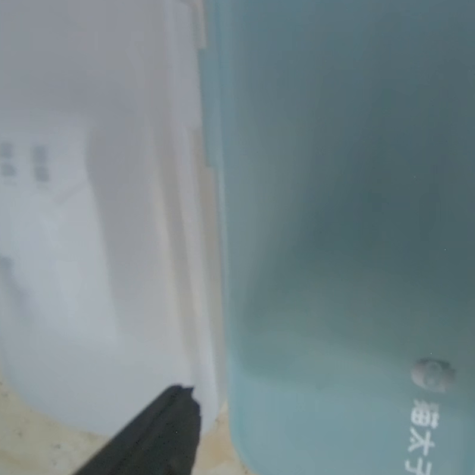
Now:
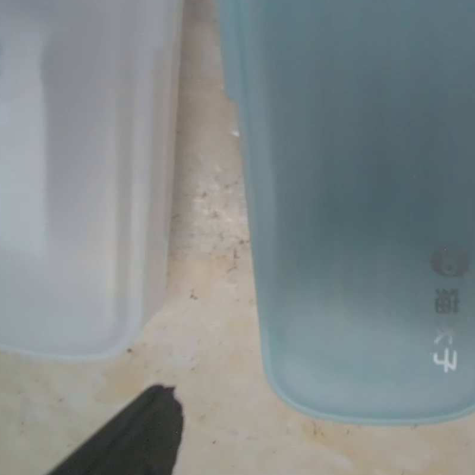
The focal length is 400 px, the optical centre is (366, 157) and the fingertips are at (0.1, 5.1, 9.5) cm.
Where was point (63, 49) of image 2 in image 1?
[104, 142]
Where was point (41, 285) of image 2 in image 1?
[121, 372]
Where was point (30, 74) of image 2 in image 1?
[78, 175]
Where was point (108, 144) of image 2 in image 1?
[159, 230]
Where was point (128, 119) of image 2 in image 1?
[178, 203]
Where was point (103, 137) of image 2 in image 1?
[154, 224]
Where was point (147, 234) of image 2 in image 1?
[210, 316]
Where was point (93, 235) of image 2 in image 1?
[160, 320]
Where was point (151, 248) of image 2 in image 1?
[216, 330]
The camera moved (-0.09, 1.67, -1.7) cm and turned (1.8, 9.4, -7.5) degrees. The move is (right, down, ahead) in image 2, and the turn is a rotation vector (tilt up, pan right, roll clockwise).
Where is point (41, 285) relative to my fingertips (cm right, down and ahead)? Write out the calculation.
In image 1: (121, 372)
Lens distortion: small
With the camera's turn undone = (121, 372) rotated by (-1.8, -9.4, 7.5) degrees = (-19, 375)
Parallax in y = 375 - 285 = 90 px
Pixels from centre = 375 - 157 = 218 px
Depth = (focal length * move down - pixels from centre * move ahead) / parallax = (400 * 1.67 - 218 * (-1.7)) / 90 = (668 - (-370.6)) / 90 = 1038.6 / 90 = 11.5 cm
Right of the camera ~ -9.4 cm
Down from the camera ~ 3.4 cm
From the fingertips = (right, down, depth) - fingertips = (-9.4, 3.4, 11.5) - (0.1, 5.1, 9.5) = (-9.5, -1.7, 2.0) cm
Would closing now pinch that exact spot? no
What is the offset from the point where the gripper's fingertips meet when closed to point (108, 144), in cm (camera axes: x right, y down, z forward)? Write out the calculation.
In image 1: (159, 230)
Lens distortion: small, but non-square pixels can throw off triangulation
Estimated depth ~ 11.2 cm
Right of the camera = (x - centre x) * depth / focal length = (108 - 366) * 11.2 / 400 = -7.2 cm
Down from the camera = (y - centre y) * depth / focal length = (144 - 157) * 11.2 / 400 = -0.4 cm
From the fingertips = (right, down, depth) - fingertips = (-7.2, -0.4, 11.2) - (0.1, 5.1, 9.5) = (-7.3, -5.5, 1.7) cm
Would closing now pinch that exact spot? no
